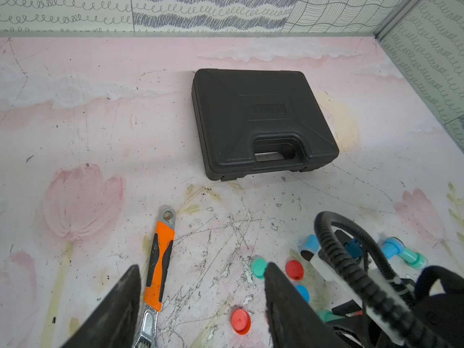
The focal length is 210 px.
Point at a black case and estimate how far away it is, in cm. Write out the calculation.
Pixel: (257, 109)
Endpoints: (259, 70), (270, 171)
Size in pixels = sqrt((270 - 259)^2 + (171 - 70)^2) = 102 px
Actual size ≈ 18.4 cm
Depth = focal length * actual size / size in pixels = 210 * 18.4 / 102 = 37.9 cm
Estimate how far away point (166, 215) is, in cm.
31.3
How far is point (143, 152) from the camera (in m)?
0.353
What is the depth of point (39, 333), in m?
0.238
